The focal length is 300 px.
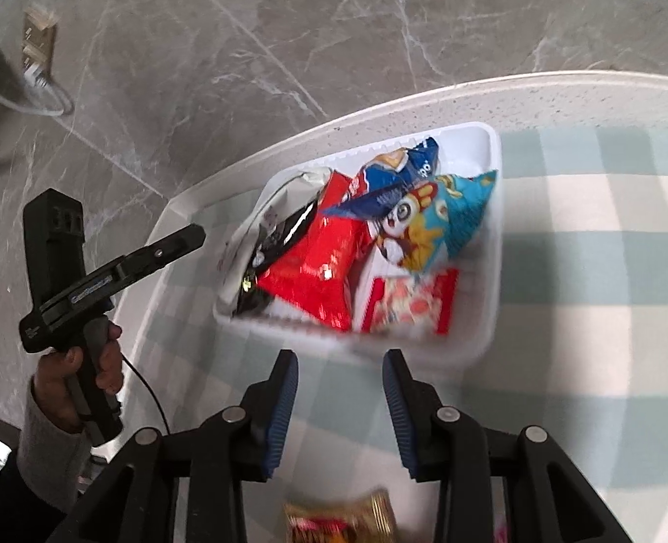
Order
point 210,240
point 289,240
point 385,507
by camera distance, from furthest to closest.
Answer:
1. point 210,240
2. point 289,240
3. point 385,507

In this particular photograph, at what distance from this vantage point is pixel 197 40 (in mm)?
215

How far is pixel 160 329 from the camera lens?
0.450 m

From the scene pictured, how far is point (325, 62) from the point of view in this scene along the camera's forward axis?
0.739 feet

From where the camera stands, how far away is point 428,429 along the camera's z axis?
0.070m

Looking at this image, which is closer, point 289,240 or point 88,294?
point 88,294

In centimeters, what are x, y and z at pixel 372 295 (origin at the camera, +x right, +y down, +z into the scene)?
(2.9, 1.9, 22.7)

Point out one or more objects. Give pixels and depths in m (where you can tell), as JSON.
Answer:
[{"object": "checked worktop", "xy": [609, 285]}, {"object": "gold-wrapped snack", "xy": [343, 526], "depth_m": 0.135}]

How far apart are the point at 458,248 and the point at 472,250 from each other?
15mm

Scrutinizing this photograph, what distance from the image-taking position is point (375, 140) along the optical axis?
28.0 cm

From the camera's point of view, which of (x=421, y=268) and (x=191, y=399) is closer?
(x=421, y=268)

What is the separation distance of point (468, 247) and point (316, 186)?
18.1 centimetres

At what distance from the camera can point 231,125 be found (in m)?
0.334

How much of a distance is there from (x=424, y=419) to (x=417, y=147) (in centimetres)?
23.9

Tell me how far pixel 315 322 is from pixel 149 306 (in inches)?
18.70

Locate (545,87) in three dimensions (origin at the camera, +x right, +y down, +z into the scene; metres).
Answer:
(0.169, -0.147, 0.159)

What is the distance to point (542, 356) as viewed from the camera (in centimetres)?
13.9

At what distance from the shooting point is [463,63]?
184 millimetres
